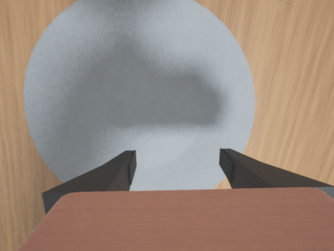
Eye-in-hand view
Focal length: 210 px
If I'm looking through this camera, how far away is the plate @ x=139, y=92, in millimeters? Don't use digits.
Two hundred thirteen millimetres.
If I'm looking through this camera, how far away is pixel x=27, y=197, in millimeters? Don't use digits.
Two hundred fifty millimetres.
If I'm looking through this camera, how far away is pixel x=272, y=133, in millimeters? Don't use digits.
Two hundred thirty-five millimetres.
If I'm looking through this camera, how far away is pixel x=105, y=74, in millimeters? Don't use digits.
Two hundred seven millimetres.
